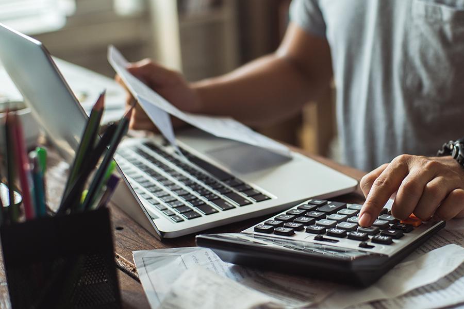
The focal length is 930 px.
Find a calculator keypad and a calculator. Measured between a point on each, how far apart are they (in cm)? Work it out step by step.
Calculator keypad: pixel (337, 225), depth ≈ 72.2 cm
Calculator: pixel (324, 242), depth ≈ 70.1 cm
Gap across the image ≈ 1.6 cm
Depth gap = 72.2 − 70.1 = 2.1 cm
Distance = √(gap across the image² + depth gap²) = √(1.6² + 2.1²) = 2.6 cm
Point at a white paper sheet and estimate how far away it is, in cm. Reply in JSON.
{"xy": [192, 119], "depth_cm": 96.3}
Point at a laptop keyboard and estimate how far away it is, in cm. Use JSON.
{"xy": [182, 183], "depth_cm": 86.5}
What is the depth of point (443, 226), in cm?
74.8
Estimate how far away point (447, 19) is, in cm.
105.5
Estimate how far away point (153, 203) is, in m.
0.82
